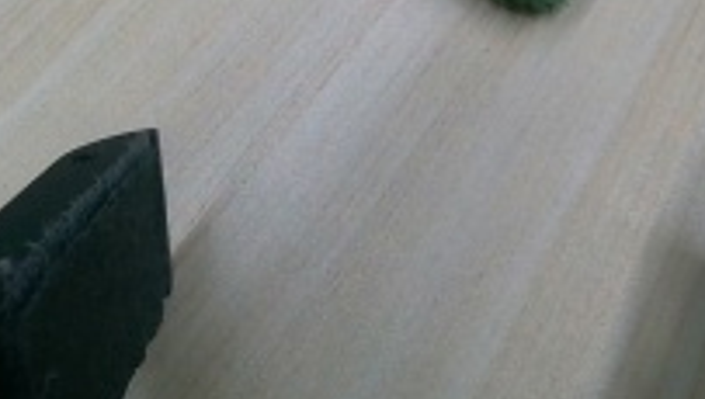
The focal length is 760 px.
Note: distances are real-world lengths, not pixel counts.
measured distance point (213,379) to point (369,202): 32 mm
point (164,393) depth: 101 mm
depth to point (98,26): 124 mm
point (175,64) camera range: 120 mm
